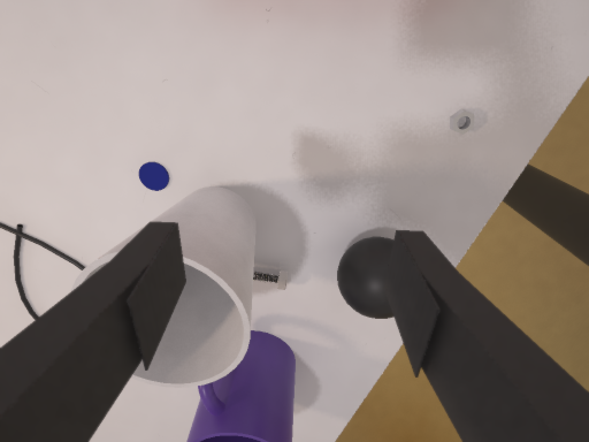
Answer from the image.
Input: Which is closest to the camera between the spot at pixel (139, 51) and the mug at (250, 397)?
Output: the spot at pixel (139, 51)
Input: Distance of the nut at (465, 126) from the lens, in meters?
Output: 0.219 meters
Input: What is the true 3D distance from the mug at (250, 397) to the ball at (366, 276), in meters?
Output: 0.127 meters
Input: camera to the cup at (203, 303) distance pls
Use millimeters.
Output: 227 millimeters
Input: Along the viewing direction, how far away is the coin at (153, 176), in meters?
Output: 0.244 meters
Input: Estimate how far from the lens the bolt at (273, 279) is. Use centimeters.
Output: 27.0 centimeters
